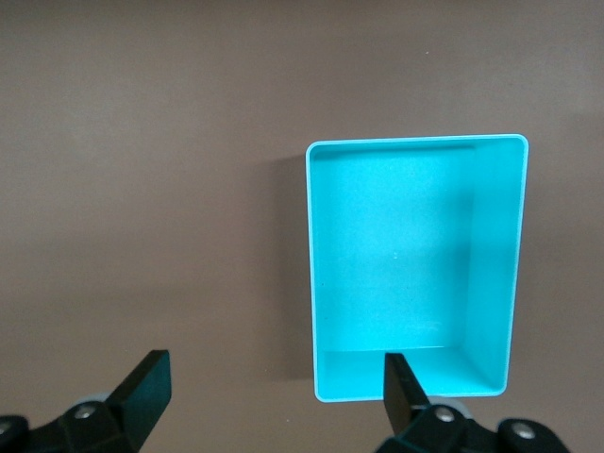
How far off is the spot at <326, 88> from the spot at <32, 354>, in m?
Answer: 0.583
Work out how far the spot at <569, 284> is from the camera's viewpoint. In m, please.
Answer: 0.527
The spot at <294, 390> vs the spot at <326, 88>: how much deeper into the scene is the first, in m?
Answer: 0.083
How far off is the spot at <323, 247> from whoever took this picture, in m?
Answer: 0.515
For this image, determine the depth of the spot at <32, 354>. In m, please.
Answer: 0.549
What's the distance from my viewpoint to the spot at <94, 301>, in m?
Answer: 0.532
